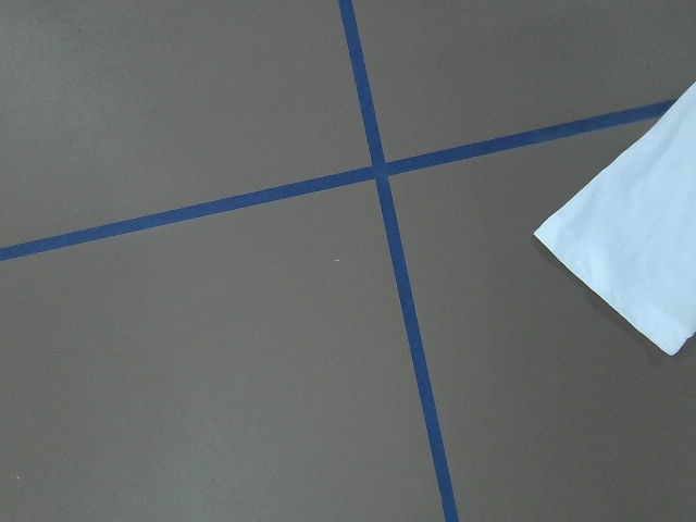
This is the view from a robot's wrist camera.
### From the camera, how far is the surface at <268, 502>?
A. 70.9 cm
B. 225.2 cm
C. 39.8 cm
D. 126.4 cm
C

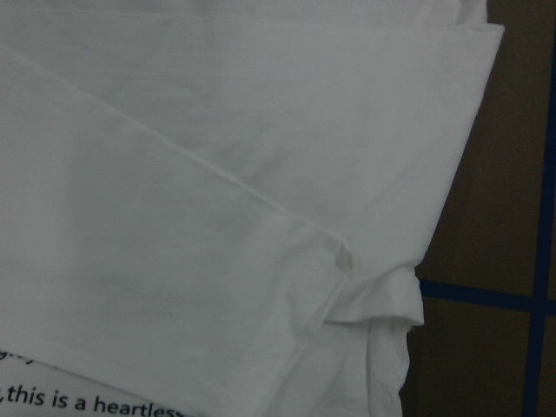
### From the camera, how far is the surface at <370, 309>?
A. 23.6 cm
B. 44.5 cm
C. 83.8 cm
A

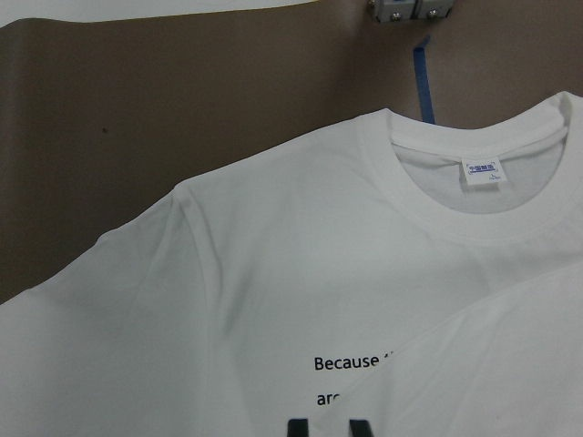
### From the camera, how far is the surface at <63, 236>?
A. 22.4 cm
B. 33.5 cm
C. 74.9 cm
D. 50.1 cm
B

